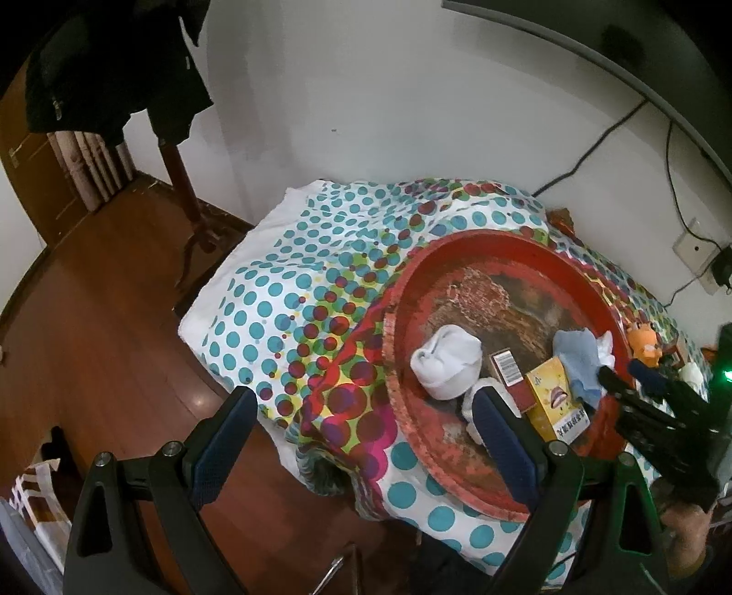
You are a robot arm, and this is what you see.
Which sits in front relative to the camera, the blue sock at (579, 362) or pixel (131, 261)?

blue sock at (579, 362)

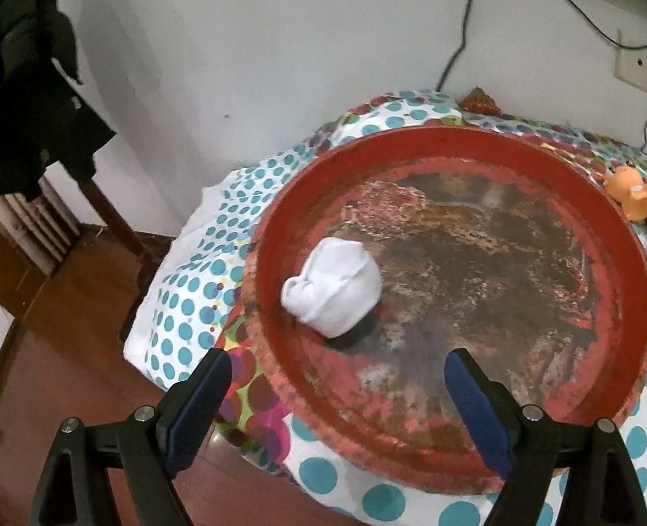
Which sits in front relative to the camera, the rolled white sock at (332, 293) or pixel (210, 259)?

rolled white sock at (332, 293)

